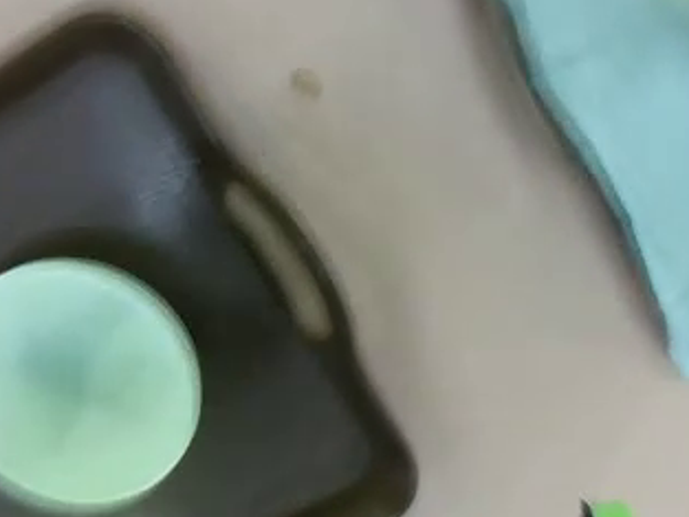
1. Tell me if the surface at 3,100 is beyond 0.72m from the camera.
no
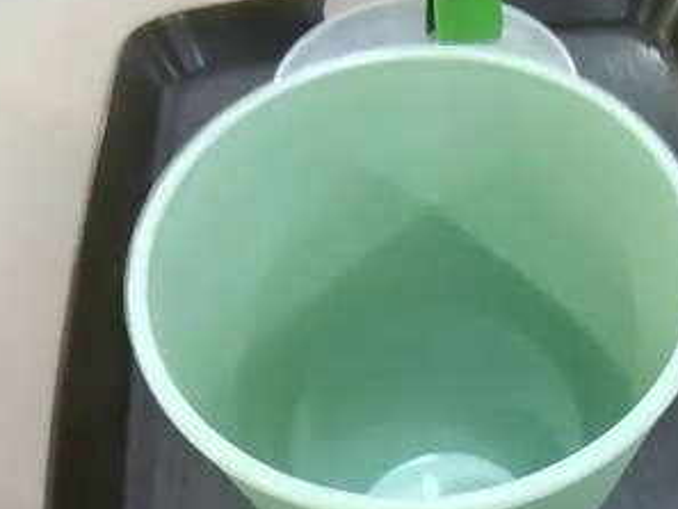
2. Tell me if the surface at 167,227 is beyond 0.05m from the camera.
yes
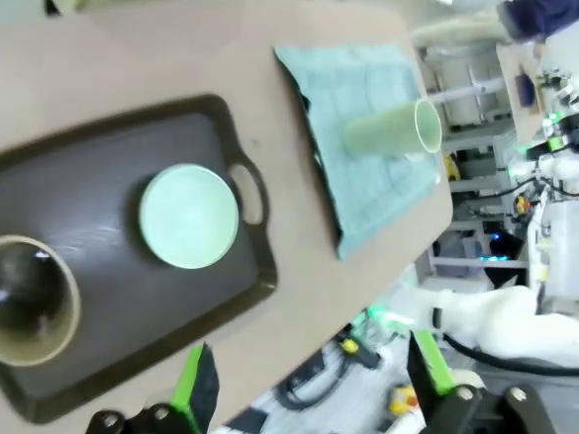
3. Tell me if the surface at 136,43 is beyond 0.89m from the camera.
no
